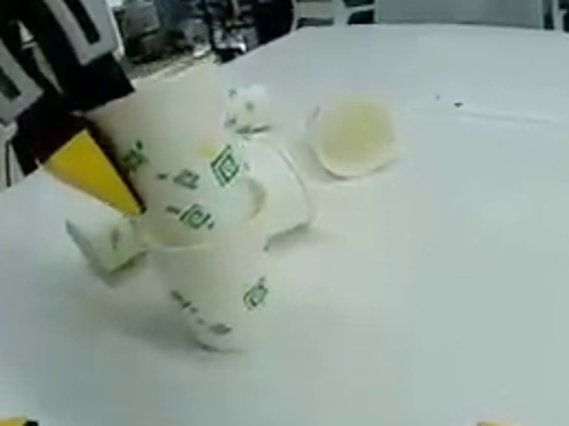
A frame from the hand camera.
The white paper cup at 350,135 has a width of 0.077 meters.
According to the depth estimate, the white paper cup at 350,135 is 0.408 meters from the camera.
